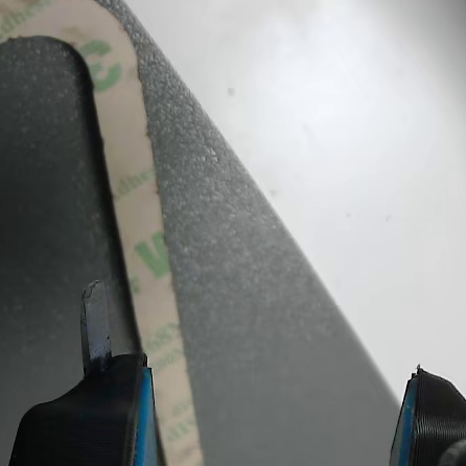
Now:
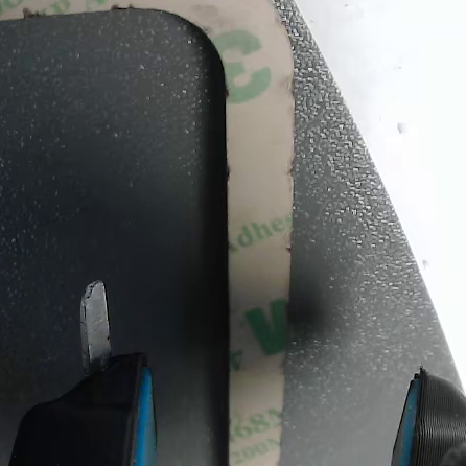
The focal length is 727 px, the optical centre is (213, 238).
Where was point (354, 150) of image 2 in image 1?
[195, 113]
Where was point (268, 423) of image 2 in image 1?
[170, 336]
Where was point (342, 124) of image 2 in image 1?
[182, 95]
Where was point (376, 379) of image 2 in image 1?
[253, 291]
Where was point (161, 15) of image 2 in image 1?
[43, 39]
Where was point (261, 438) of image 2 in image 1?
[168, 349]
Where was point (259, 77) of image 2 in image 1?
[114, 71]
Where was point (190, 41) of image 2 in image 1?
[65, 54]
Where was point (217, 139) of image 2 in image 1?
[93, 120]
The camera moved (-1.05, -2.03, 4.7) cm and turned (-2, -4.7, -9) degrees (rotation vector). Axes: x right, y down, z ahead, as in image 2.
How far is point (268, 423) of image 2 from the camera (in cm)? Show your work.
Match in image 1: (170, 336)
Lens distortion: too large to triangulate
Depth ≈ 14.8 cm
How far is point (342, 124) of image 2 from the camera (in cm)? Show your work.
Match in image 1: (182, 95)
Lens distortion: small
Corrected for the turn = (182, 95) rotated by (2, 4.7, 9) degrees = (266, 70)
Disparity in x = 266 - 342 = -76 px
Pixels from centre = 266 - 213 = 53 px
Depth = (focal length * move right - pixels from centre * move ahead) / disparity = (727 * (-1.05) - 53 * 4.7) / (-76) = (-763.35 - 249.1) / (-76) = -1012.45 / (-76) = 13.3 cm
